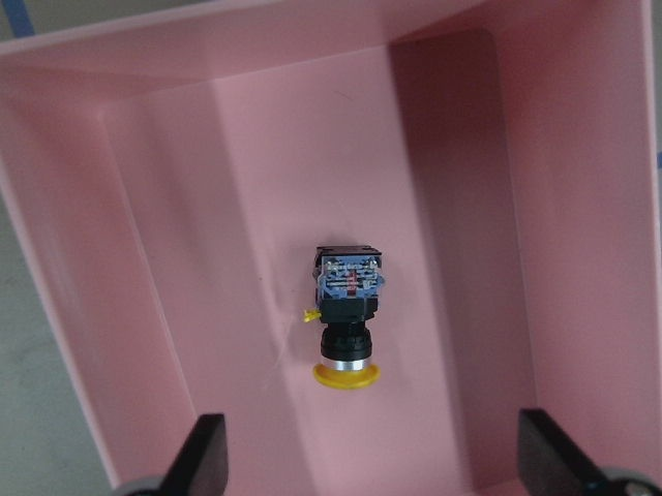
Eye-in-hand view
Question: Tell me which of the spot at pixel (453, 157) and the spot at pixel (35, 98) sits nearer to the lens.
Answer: spot at pixel (35, 98)

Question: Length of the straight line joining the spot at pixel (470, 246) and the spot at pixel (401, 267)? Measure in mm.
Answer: 44

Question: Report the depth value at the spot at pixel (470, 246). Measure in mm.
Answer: 291

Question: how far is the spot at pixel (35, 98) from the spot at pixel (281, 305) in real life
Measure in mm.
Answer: 157

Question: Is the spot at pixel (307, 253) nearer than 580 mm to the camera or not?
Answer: yep

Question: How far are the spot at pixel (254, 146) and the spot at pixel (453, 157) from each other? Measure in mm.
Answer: 114

